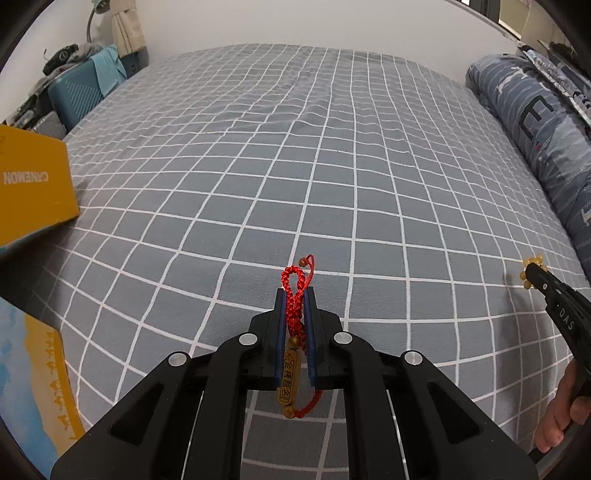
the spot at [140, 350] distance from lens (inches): 5.0
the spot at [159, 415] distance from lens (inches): 1.4
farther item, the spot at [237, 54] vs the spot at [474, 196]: spot at [237, 54]
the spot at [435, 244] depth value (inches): 7.8
